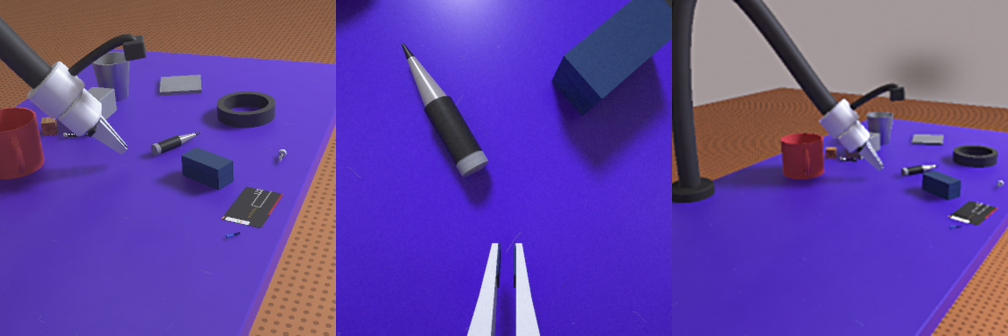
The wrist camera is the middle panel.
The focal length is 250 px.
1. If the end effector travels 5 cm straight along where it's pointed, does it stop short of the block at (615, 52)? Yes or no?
yes
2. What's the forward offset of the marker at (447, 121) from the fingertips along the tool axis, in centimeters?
4.8 cm
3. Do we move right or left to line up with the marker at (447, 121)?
left
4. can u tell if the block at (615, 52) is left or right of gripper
right
